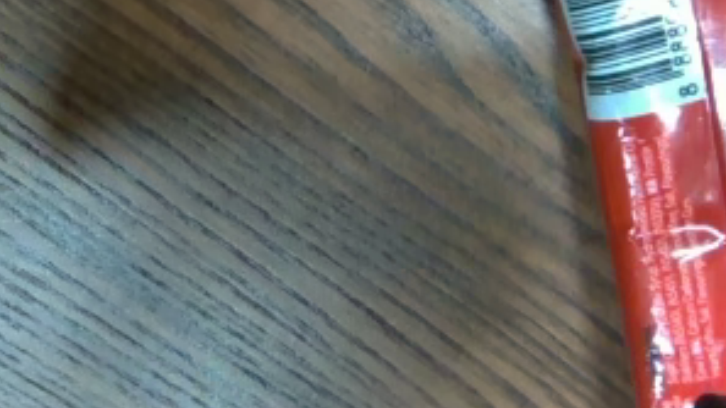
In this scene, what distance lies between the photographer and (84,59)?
0.116m

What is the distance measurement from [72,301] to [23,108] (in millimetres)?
36

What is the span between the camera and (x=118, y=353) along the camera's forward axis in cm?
13.9

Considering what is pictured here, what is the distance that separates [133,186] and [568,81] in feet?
0.227

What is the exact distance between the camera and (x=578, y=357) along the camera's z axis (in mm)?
144

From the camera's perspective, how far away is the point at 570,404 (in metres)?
0.148

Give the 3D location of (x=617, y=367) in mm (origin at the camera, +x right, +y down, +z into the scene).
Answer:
(42, 28, 145)

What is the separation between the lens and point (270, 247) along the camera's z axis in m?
0.132

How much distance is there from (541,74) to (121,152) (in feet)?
0.215

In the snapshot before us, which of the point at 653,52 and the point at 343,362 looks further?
the point at 343,362

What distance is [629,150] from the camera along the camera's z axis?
121mm

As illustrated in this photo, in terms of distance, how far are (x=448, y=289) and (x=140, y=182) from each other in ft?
0.177

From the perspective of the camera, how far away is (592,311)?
0.140 meters

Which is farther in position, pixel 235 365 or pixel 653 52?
pixel 235 365

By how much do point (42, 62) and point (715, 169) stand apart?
0.330 feet

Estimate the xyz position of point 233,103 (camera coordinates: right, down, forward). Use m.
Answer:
(-0.020, -0.016, 0.121)

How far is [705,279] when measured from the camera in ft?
0.419

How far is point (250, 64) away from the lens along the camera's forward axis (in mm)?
118

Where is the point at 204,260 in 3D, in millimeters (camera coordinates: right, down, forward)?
(-27, 9, 132)

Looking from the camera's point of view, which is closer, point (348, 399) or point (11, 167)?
point (11, 167)

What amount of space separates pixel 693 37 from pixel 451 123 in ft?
0.113
